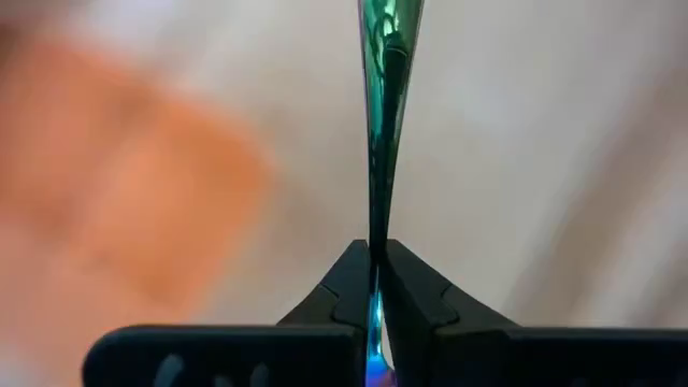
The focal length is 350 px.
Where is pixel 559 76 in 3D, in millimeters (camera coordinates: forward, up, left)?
(193, 67, -120)

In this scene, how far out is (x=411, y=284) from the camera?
0.244ft

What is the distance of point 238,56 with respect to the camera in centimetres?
20.3

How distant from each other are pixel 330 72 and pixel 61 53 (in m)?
0.164

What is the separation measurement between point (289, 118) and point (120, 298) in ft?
0.488

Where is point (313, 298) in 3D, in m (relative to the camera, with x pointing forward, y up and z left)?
(0.068, -0.020, 0.006)

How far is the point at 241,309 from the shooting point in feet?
0.672

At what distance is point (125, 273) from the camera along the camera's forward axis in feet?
0.684

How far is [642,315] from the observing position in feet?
0.629

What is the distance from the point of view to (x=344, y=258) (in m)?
0.090

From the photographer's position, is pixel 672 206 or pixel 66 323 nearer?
pixel 672 206

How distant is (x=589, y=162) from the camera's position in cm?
19.3

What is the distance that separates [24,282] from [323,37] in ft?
0.770

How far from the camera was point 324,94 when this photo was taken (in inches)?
7.91

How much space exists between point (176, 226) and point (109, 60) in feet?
0.354
